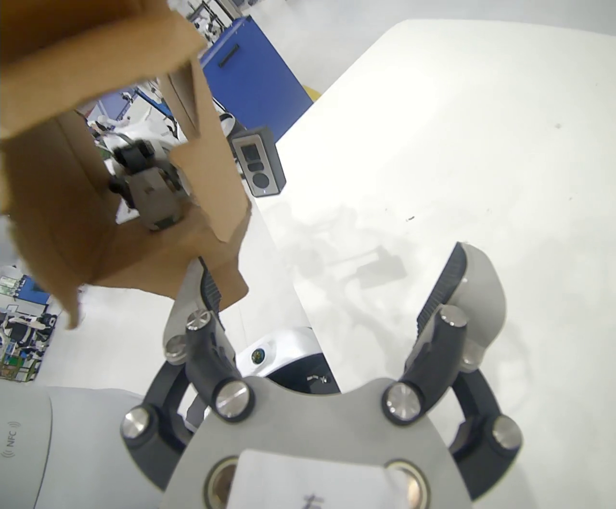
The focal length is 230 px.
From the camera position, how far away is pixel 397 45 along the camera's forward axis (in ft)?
1.74

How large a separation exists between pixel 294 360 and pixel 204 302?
0.67 m

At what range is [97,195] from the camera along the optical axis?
130mm

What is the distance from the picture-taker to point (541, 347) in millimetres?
199

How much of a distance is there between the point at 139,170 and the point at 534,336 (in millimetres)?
358

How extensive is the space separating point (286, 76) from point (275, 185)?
1.35 metres

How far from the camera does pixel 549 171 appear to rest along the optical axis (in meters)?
0.25

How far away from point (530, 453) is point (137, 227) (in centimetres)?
34.1

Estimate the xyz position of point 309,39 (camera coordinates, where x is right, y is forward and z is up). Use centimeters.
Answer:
(-8.0, 274.1, 251.1)

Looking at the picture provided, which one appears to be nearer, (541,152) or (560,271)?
(560,271)

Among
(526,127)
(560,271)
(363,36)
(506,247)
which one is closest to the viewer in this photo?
(560,271)

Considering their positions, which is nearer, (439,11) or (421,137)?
(421,137)

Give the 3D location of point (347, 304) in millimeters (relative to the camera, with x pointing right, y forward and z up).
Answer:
(45, 321, -85)

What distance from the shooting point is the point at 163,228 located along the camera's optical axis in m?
0.12

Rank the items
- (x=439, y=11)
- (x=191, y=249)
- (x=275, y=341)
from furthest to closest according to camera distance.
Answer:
(x=439, y=11), (x=275, y=341), (x=191, y=249)

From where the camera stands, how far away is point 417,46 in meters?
0.49

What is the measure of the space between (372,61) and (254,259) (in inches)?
51.26

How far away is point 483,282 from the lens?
78 millimetres

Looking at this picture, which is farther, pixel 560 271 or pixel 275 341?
pixel 275 341

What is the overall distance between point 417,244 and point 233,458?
30.2cm

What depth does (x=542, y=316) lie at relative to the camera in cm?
20.7

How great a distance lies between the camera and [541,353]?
0.20m

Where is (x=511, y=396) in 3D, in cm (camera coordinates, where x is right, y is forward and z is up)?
(17.5, 19.5, -13.8)
